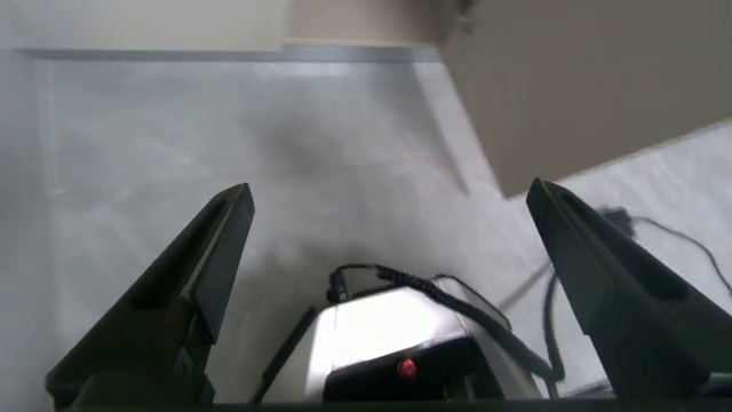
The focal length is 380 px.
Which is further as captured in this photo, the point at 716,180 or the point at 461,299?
the point at 716,180

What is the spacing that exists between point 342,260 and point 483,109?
0.425m

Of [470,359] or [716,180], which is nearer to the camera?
[470,359]

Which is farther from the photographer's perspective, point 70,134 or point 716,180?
point 716,180

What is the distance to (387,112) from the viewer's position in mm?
890

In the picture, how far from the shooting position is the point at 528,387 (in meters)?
0.617

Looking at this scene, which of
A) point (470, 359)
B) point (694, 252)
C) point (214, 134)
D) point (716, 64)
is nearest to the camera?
point (716, 64)

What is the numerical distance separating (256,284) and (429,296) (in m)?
0.350

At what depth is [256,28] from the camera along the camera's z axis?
633mm

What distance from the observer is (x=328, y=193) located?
31.72 inches

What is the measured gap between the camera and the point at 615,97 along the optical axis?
0.520 m

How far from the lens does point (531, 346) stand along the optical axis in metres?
0.914

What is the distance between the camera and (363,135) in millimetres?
870

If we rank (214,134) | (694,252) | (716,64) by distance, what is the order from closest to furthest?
(716,64) < (214,134) < (694,252)

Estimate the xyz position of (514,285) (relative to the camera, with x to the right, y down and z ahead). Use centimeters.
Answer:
(37.6, 19.0, 92.5)

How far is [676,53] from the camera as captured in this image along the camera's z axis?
0.443 meters

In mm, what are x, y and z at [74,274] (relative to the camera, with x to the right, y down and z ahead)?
(-507, 113, 643)

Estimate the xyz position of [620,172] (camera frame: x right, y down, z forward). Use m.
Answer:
(0.772, -0.112, 1.102)

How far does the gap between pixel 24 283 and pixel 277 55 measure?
0.606 m

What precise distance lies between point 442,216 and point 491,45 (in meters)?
0.391

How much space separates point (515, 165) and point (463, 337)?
1.143 ft

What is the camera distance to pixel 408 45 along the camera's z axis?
0.785m

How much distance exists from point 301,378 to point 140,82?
0.650m
